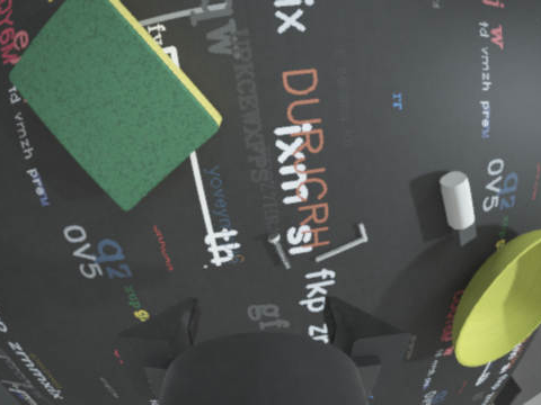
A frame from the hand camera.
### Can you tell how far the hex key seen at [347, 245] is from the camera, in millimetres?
Depth: 198 mm.

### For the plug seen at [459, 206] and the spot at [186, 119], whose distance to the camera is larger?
The plug seen at [459, 206] is deeper.

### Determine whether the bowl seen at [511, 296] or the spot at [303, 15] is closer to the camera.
It looks like the spot at [303, 15] is nearer.

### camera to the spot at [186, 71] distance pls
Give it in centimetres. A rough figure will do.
Its depth is about 15 cm.

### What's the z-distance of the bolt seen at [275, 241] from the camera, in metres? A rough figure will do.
That's 0.19 m.

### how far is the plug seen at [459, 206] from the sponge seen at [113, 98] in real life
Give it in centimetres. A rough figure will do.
Somewhere around 21 cm.

